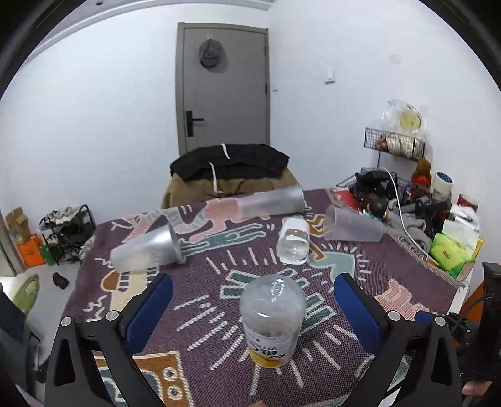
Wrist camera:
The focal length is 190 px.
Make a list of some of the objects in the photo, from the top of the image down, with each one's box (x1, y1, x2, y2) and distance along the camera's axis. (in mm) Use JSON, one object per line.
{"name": "gray door", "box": [177, 23, 269, 154], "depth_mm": 1503}
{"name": "black wire basket", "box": [364, 128, 426, 161], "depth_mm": 510}
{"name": "black wire basket", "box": [336, 168, 411, 205], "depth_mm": 589}
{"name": "clear plastic cup", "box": [237, 184, 305, 219], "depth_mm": 527}
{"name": "patterned purple tablecloth", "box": [64, 190, 456, 407], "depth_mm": 207}
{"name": "clear plastic cup", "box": [323, 205, 384, 242], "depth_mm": 397}
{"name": "clear plastic bottle", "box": [276, 217, 310, 265], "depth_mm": 354}
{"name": "clear plastic cup", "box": [110, 223, 185, 272], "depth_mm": 330}
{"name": "clear plastic bottle", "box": [240, 275, 306, 368], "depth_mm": 148}

